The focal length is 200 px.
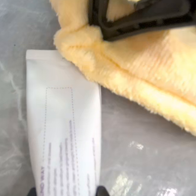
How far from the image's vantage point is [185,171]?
0.128 m

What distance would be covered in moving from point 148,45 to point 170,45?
0.036 ft

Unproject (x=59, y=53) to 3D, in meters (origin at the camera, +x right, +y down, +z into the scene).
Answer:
(-0.026, -0.028, 0.130)

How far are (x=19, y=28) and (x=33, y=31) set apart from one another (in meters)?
0.011

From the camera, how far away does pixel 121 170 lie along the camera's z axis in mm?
118

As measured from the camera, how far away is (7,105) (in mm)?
116

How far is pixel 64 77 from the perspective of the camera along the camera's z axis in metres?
0.121

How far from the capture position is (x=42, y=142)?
10.3cm

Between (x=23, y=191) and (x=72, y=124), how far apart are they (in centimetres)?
4.1

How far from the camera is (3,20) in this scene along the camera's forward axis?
13.9 cm

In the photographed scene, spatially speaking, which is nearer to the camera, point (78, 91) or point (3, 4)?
point (78, 91)

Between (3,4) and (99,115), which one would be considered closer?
(99,115)

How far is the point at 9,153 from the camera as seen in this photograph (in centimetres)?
10.7

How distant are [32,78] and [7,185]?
0.056m

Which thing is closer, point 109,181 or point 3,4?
point 109,181

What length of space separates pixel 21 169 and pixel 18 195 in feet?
0.038

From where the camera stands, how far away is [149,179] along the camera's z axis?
120mm

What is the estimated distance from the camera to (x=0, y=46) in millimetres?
131

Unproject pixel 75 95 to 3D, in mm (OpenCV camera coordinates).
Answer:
(-14, -2, 118)

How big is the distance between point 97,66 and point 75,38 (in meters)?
0.020

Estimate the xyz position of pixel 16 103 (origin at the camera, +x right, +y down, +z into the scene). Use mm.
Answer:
(-51, 3, 118)
